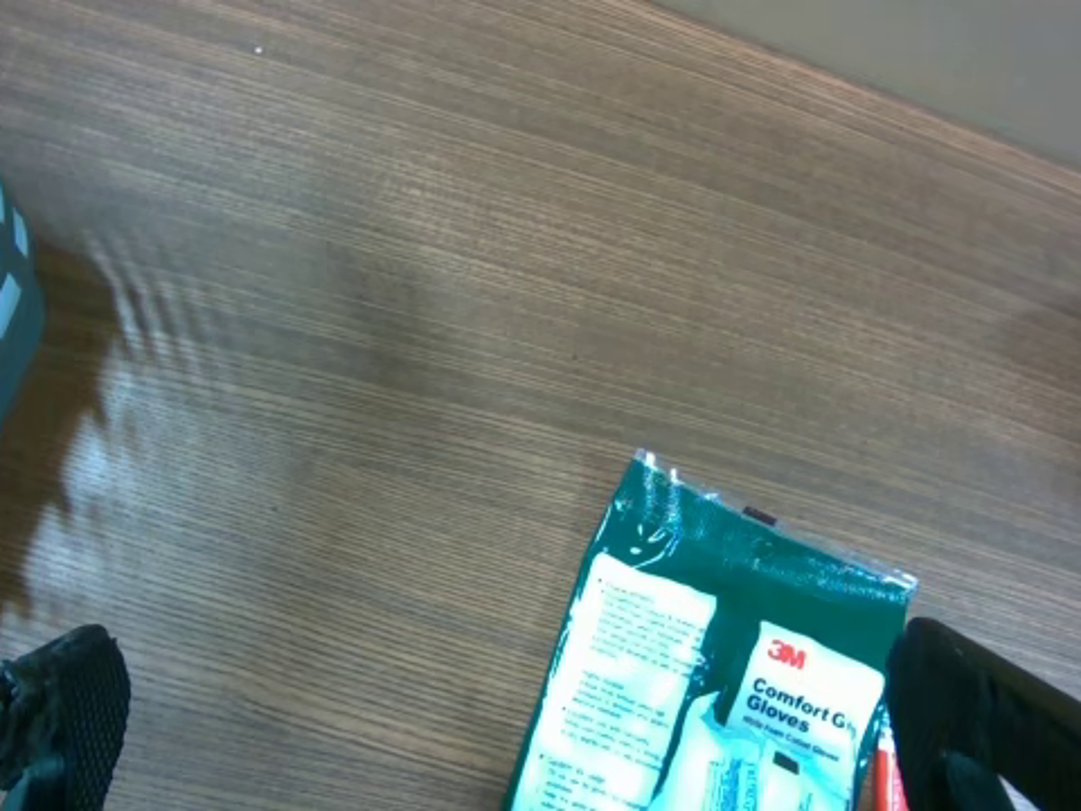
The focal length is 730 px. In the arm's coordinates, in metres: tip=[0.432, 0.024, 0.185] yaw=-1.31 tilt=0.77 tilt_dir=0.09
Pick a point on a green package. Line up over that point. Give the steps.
Green package: pixel (710, 701)
Where the gripper would land: (420, 644)
Gap right in the picture ~ 0.111 m
Gap up in the picture ~ -0.020 m
Picture right, in the arm's axes = (cos(yaw), sin(yaw)) = (cos(-1.31), sin(-1.31)) = (0.258, -0.966)
Picture up, in the arm's axes = (-sin(yaw), cos(yaw)) = (0.966, 0.258)
Move = gap right * picture right + gap up * picture up = 0.111 * (0.258, -0.966) + (-0.020) * (0.966, 0.258) = (0.009, -0.112) m
Goal = tip + move = (0.432, 0.024) + (0.009, -0.112) = (0.441, -0.088) m
Distance to move = sqrt(0.009**2 + (-0.112)**2) = 0.112 m
Lined up already (within 0.02 m)? 0.112 >= 0.02, so no
